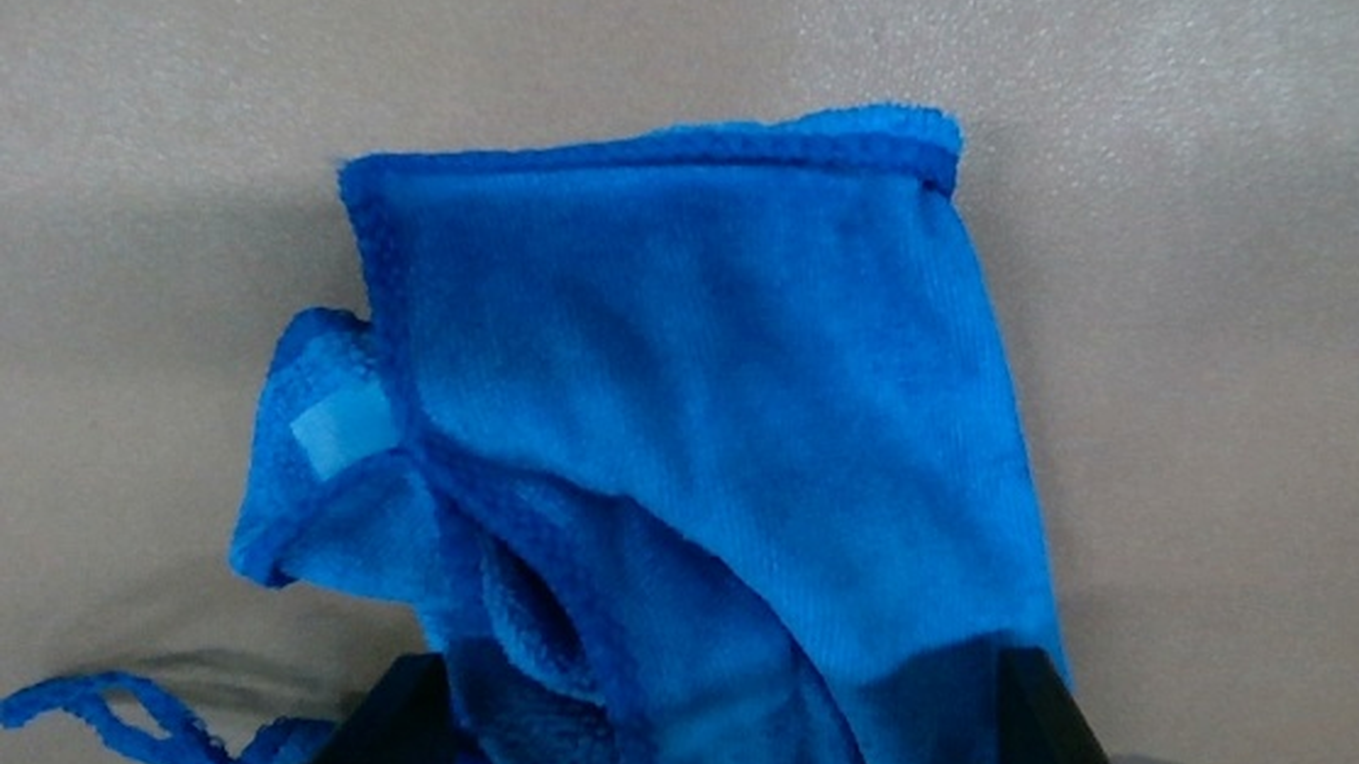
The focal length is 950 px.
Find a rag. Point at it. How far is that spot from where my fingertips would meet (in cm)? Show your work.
Where the fingertips would meet: at (724, 670), depth ≈ 16.4 cm
Rag: at (708, 469), depth ≈ 13.8 cm
Forward = object depth - fingertip depth = 13.8 - 16.4 = -2.6 cm
Right of the fingertips ≈ -0.1 cm
Down from the fingertips ≈ -3.9 cm
Straight-line distance = sqrt(forward^2 + right^2 + down^2) = sqrt((-2.6)^2 + (-0.1)^2 + (-3.9)^2) = 4.7 cm
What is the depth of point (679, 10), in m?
0.152
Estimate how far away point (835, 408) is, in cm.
13.9
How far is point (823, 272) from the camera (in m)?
0.139
